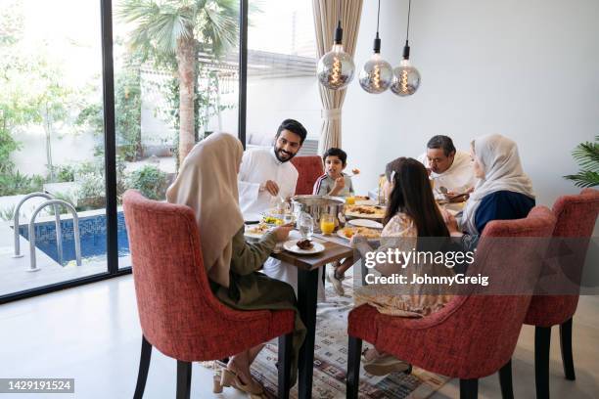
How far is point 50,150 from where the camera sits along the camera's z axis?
3029 mm

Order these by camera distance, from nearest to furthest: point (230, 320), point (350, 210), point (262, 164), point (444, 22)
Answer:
point (230, 320)
point (350, 210)
point (262, 164)
point (444, 22)

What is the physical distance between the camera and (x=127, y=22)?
3186 mm

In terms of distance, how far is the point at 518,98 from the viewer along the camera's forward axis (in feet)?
12.3

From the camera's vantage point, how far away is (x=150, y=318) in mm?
1589

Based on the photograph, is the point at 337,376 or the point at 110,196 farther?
the point at 110,196

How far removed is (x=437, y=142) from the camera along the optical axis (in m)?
3.14

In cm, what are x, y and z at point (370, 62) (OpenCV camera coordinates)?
(42, -81, 258)

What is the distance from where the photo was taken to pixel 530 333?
2.71 metres

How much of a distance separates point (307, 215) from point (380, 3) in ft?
11.4

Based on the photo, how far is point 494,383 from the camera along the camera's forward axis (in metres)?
2.18

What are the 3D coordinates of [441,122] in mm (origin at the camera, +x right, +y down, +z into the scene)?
(1377, -743, 4230)

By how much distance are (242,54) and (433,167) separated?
2.01 metres

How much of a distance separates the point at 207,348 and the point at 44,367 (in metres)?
1.19

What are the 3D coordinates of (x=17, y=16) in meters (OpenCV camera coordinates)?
(-1.77, -1.15, 2.75)

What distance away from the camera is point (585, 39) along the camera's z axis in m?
3.36

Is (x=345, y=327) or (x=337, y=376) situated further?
(x=345, y=327)

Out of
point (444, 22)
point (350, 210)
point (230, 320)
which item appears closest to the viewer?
point (230, 320)

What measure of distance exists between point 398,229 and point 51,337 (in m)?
2.05

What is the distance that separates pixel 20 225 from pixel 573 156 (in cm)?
415

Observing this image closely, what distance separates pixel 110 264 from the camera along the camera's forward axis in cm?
335

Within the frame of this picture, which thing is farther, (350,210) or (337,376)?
(350,210)

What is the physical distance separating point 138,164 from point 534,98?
3.30m
